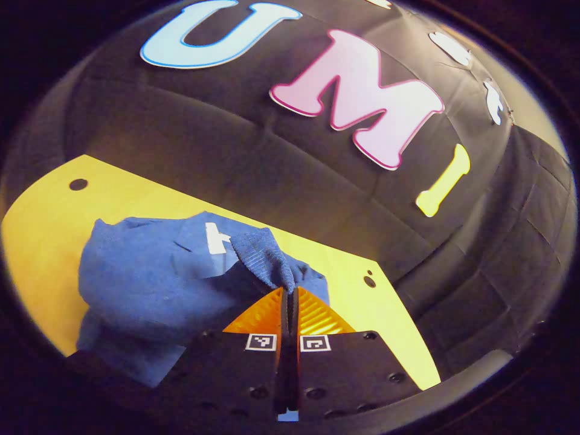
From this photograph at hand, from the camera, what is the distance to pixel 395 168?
1.309ft

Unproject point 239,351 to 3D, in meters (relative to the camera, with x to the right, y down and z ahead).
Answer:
(-0.021, 0.062, 0.059)

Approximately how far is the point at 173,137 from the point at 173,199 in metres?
0.164

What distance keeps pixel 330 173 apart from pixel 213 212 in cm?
28.2

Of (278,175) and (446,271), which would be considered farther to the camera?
(446,271)

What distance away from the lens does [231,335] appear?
0.228ft

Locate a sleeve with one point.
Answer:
[266,256]

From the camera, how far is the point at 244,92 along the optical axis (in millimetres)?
272

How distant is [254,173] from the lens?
386 mm

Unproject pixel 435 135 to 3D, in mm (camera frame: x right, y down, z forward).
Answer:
(370, -240, 342)

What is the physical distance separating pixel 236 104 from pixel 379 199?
0.404 metres

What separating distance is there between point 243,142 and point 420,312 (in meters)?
1.003

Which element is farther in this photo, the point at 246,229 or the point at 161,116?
the point at 246,229

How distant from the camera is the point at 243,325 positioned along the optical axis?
0.280ft

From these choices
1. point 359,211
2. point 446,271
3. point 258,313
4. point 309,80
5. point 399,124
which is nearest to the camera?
point 258,313

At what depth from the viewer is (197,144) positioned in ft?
1.072

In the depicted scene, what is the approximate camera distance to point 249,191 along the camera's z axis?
41.2 centimetres

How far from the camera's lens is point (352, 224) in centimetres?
49.6
